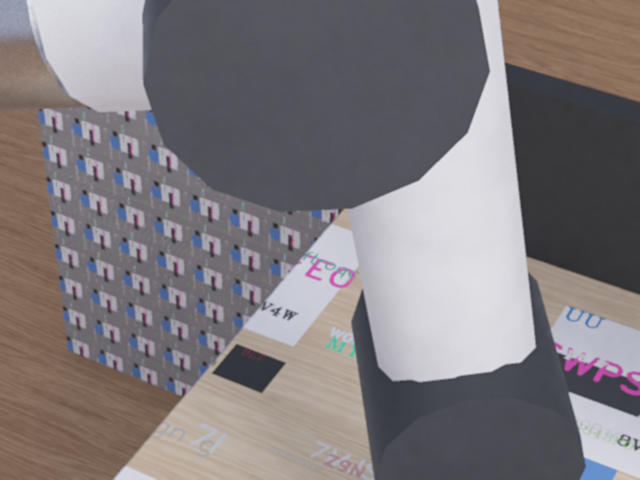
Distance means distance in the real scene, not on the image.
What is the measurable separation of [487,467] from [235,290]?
1.207 meters

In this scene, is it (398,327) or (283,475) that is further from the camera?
(283,475)

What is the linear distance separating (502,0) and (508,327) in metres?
2.164

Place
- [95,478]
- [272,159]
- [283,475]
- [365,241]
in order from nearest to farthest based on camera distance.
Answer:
1. [272,159]
2. [365,241]
3. [283,475]
4. [95,478]

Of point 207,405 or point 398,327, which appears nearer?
point 398,327

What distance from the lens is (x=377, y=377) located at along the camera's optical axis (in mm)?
744

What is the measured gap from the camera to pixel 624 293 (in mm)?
1055

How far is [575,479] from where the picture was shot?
73.8 cm

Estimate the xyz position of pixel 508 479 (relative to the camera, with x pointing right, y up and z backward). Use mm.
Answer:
(83, -105, -734)

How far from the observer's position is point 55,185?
197.2 centimetres

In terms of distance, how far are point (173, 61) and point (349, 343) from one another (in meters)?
0.591

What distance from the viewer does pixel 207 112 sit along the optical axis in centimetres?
45.2

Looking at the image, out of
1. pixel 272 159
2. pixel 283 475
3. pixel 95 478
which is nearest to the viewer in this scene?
pixel 272 159

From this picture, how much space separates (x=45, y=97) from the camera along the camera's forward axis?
0.511 meters

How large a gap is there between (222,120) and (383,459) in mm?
298

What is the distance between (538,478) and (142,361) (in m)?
1.389

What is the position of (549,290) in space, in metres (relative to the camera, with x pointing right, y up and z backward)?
(0.145, -0.032, -1.057)

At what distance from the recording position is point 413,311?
0.691 meters

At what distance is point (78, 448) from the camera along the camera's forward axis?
2027mm

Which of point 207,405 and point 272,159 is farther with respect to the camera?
point 207,405

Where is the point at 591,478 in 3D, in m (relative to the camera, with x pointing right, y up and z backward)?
(0.152, -0.133, -0.936)

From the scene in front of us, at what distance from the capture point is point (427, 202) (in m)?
0.649

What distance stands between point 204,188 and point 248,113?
1399mm
